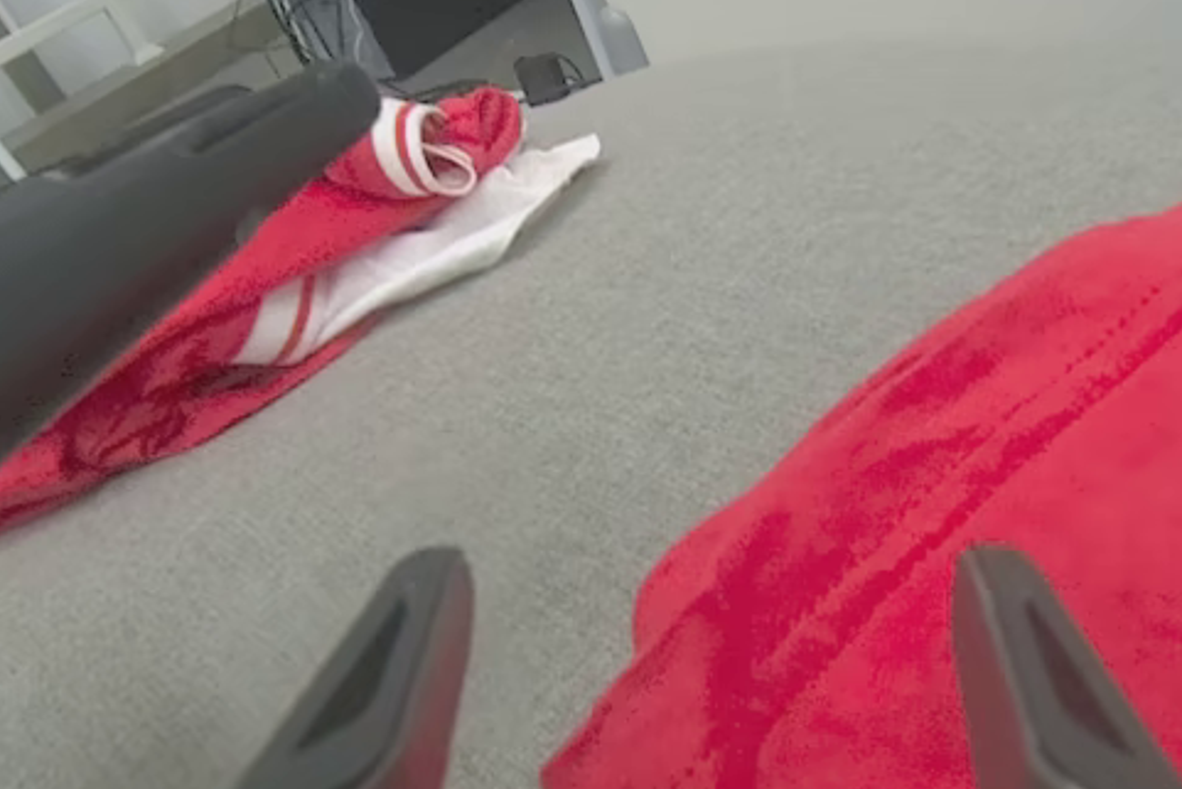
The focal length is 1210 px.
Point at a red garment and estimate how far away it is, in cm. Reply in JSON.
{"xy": [227, 352], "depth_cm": 36.5}
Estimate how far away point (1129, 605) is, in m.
0.115
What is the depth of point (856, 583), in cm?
12.8
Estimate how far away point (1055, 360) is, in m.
0.145
